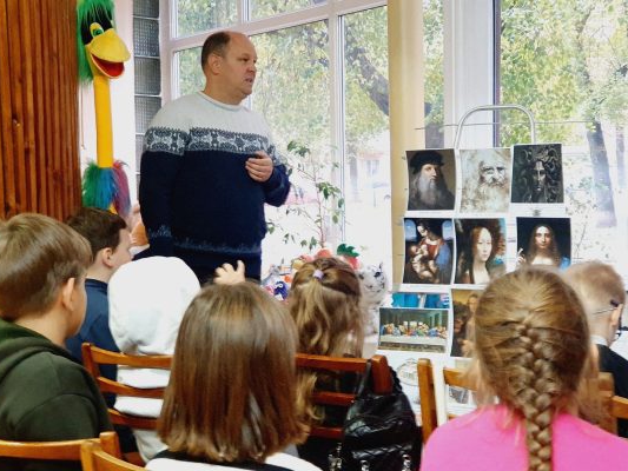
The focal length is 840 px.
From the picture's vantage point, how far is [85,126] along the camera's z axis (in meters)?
4.38

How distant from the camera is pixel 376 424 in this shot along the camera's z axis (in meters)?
1.82

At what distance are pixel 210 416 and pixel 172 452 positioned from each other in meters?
0.09

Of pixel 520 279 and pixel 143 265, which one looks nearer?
pixel 520 279

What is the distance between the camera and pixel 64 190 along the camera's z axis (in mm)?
3625

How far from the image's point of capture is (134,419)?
6.86 ft

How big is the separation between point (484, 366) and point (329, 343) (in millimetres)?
791

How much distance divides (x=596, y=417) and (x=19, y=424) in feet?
3.40

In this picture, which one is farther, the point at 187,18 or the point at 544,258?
the point at 187,18

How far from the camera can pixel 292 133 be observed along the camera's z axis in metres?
4.89

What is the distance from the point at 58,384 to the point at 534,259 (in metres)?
1.51

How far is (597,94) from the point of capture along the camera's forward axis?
3335 mm

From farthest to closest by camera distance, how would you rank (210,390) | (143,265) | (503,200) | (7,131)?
(7,131) > (503,200) > (143,265) > (210,390)

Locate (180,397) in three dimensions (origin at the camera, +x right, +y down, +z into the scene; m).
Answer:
(-0.23, 0.28, 1.44)

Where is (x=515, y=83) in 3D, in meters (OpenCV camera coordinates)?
(0.86, -0.65, 3.58)

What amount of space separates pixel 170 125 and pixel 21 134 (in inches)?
25.3

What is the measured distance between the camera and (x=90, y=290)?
8.59 feet

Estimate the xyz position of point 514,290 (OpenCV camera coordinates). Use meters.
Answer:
(0.34, 0.09, 1.41)

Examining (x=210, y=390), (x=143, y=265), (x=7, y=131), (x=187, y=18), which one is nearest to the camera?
(x=210, y=390)

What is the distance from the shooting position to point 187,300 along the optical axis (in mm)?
2155

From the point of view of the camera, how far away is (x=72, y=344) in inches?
98.1

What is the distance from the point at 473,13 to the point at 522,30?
226mm
